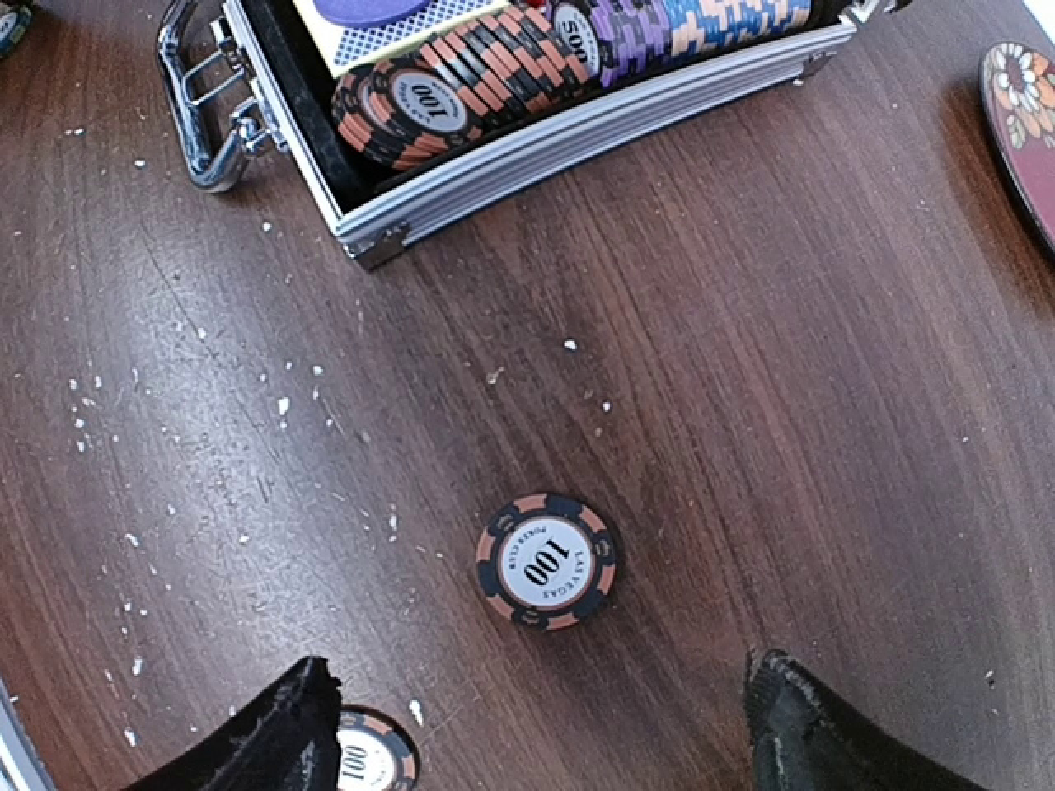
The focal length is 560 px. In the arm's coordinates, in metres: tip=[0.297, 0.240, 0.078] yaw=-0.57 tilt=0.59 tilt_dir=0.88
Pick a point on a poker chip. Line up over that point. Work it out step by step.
Poker chip: pixel (544, 551)
Going straight down, the gripper lands at: (526, 617)
Error right in the image ~ 0.005 m
Error up in the image ~ 0.020 m
Image right, in the arm's axes = (cos(yaw), sin(yaw)) = (cos(-0.57), sin(-0.57)) = (0.842, -0.540)
Image up, in the arm's axes = (-sin(yaw), cos(yaw)) = (0.540, 0.842)
Move = error right * image right + error up * image up = 0.005 * (0.842, -0.540) + 0.020 * (0.540, 0.842) = (0.015, 0.014) m
Goal = tip + move = (0.297, 0.240) + (0.015, 0.014) = (0.312, 0.254) m
Length of the move = sqrt(0.015**2 + 0.014**2) = 0.021 m
Lined up to begin with (within 0.02 m)? 0.021 >= 0.02, so no
